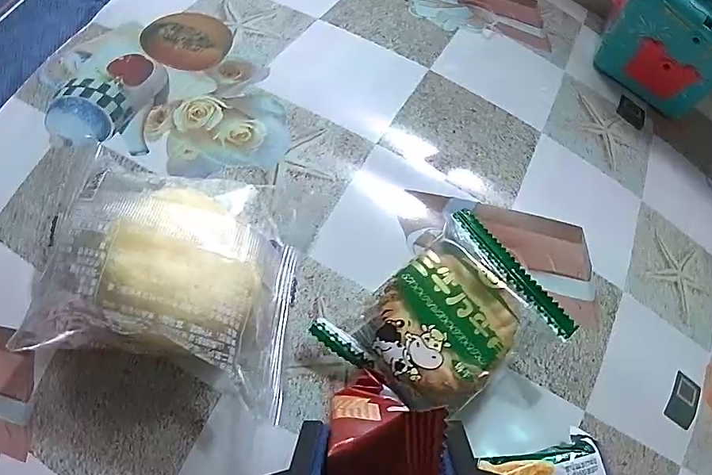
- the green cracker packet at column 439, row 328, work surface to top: 2.3 cm
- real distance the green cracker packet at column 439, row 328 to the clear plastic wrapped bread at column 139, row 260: 9.8 cm
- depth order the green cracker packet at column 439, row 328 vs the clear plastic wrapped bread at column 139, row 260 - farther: the green cracker packet
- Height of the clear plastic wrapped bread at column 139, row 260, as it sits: 4.3 cm
